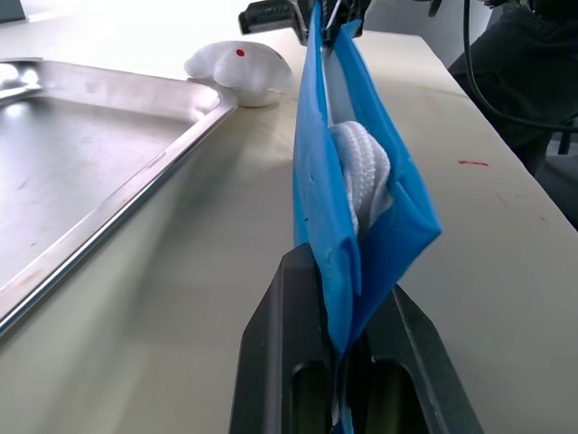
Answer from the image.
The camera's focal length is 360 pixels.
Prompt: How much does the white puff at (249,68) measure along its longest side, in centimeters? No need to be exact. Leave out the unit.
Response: 7

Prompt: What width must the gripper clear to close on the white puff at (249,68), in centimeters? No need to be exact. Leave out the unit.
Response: 4

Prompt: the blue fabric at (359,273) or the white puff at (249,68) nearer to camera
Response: blue fabric

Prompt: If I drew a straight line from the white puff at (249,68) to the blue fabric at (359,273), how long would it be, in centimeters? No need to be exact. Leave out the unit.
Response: 23

